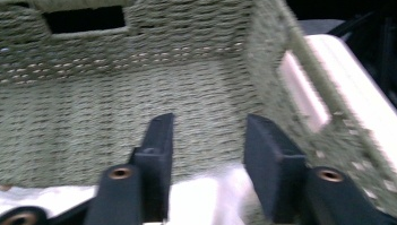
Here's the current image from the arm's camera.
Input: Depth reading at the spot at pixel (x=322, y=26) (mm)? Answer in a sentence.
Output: It's about 1348 mm away.
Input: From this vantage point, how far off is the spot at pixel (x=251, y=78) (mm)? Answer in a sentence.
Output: The camera is 327 mm from the spot at pixel (x=251, y=78).
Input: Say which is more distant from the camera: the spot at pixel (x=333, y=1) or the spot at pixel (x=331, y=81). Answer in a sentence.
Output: It would be the spot at pixel (x=333, y=1).
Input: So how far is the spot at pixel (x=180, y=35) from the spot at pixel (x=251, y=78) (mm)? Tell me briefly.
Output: 107 mm
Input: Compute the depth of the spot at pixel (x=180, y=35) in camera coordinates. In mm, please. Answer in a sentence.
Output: The depth is 298 mm.
